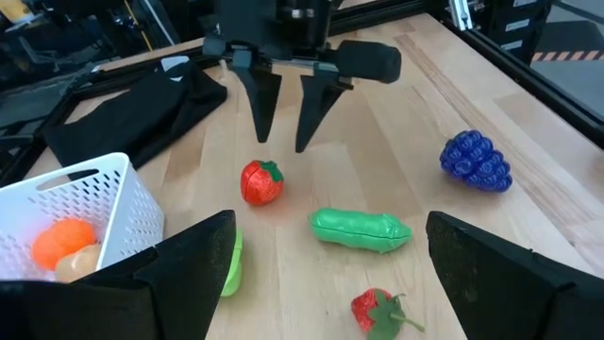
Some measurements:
Q1. Identify the green pod and give its position relative to the camera as x, y, z in mm, using the axes x right, y down, z forward.
A1. (57, 49, 253)

